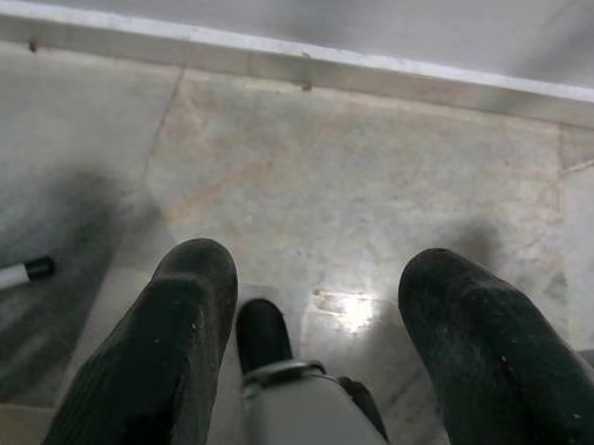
Guess how far the spot at pixel (318, 20) is from the lens. Answer in mm.
=> Roughly 540 millimetres
Checking: how far is the stone floor @ (375, 179) from my camera right now, in mm?
=> Roughly 685 millimetres
Distance between the spot at pixel (567, 151) and the stone floor @ (375, 179) please
Answer in mm.
=> Roughly 297 millimetres
Give me the range from the camera to the spot at pixel (553, 150). Answer in mm.
=> Roughly 714 millimetres
Length of the straight line joining the spot at pixel (553, 150) and the spot at pixel (318, 20), in mm?
=> Roughly 416 millimetres
How far is it from the spot at pixel (29, 93) over to the spot at pixel (288, 308), in mm?
=> Roughly 470 millimetres
